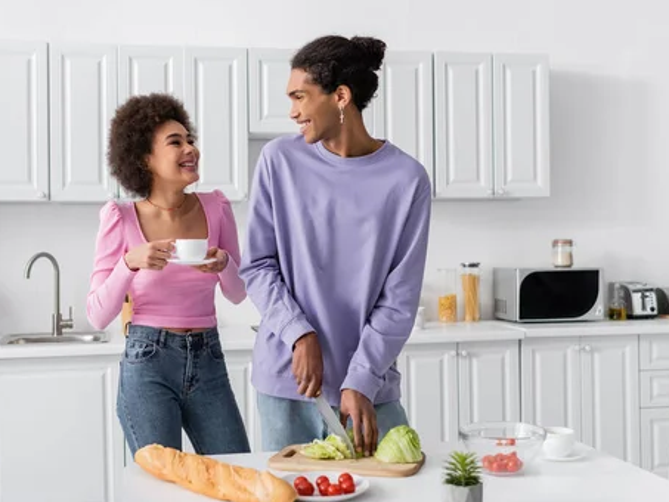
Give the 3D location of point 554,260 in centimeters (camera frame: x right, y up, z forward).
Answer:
(97, -4, 424)

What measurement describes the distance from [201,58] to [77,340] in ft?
4.02

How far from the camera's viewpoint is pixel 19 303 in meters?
3.95

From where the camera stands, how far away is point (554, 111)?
4.45 m

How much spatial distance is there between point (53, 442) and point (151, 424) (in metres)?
1.45

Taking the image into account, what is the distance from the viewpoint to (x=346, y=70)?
76.4 inches

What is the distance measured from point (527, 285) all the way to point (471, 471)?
2.65 m

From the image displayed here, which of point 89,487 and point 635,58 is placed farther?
point 635,58

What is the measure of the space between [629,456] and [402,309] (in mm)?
2372

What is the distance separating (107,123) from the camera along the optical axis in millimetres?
3673

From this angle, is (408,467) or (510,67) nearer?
(408,467)

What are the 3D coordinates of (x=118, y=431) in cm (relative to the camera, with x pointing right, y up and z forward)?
(-78, -66, 345)

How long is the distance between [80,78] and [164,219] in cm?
158

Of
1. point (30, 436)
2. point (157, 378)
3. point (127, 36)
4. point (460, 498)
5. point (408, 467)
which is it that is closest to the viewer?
point (460, 498)

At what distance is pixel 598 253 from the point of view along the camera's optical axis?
451 centimetres

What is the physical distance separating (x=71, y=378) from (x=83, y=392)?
2.5 inches

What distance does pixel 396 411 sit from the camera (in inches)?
79.4

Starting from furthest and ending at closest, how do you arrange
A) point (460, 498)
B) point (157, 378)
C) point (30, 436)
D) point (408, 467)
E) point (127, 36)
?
point (127, 36), point (30, 436), point (157, 378), point (408, 467), point (460, 498)

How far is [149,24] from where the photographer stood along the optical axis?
4065 millimetres

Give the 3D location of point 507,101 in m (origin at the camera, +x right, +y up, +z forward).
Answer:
(0.73, 0.64, 4.06)

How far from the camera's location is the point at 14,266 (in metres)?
3.94

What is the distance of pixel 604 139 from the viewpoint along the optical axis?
4516 millimetres
